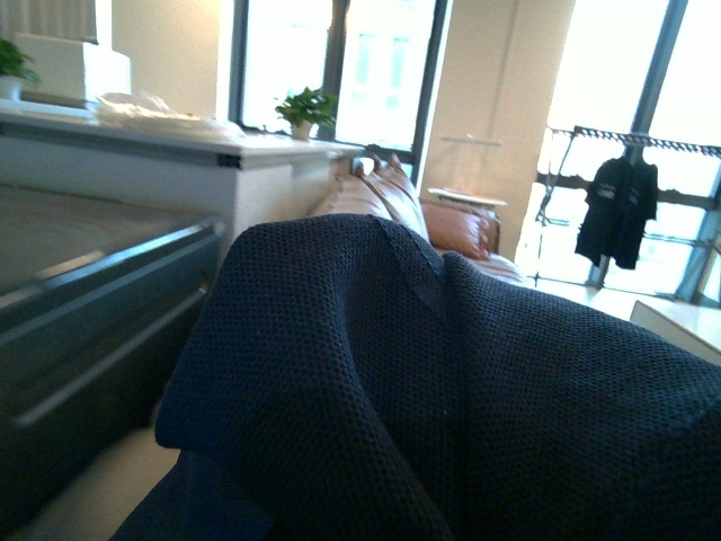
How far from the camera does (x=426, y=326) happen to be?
7.3cm

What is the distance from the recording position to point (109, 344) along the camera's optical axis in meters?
0.477

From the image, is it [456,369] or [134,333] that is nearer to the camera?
[456,369]

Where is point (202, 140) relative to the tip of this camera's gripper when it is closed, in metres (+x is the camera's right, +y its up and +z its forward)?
(-0.279, 0.254, 0.663)

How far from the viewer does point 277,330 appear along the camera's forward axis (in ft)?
0.211

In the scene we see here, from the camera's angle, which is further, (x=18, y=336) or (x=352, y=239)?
(x=18, y=336)

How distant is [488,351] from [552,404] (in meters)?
0.012

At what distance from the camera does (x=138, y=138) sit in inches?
29.93

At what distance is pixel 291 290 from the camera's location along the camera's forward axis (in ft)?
0.222

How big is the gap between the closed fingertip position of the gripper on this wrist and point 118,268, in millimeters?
471

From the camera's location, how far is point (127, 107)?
0.872 m

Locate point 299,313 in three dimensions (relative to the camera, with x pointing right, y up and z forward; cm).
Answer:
(-0.9, -0.6, 6.6)

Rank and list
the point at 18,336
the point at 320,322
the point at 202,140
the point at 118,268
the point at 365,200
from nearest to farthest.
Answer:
the point at 320,322 → the point at 18,336 → the point at 118,268 → the point at 202,140 → the point at 365,200

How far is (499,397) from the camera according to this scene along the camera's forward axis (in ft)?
0.215

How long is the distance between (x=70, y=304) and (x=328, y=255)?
0.437m

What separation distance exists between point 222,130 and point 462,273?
34.31 inches

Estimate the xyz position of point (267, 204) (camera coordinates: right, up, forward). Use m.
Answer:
(-0.193, 0.148, 0.931)

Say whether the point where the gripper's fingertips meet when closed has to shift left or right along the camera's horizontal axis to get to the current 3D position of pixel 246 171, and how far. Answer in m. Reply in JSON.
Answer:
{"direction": "left", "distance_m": 0.211}

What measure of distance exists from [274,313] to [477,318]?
1.28 inches

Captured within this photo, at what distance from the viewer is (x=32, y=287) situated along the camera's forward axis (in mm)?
379

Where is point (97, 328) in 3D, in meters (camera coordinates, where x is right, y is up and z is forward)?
(-0.269, -0.054, 0.455)

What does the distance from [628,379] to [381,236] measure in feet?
0.147

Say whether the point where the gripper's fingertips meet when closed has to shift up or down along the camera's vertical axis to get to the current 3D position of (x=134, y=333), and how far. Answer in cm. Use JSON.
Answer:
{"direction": "down", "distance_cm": 4.4}

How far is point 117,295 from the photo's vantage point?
484mm

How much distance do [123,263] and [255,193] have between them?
1.283 feet

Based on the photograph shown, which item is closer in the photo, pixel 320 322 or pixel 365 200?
pixel 320 322

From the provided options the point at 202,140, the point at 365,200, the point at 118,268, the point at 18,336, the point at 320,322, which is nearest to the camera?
the point at 320,322
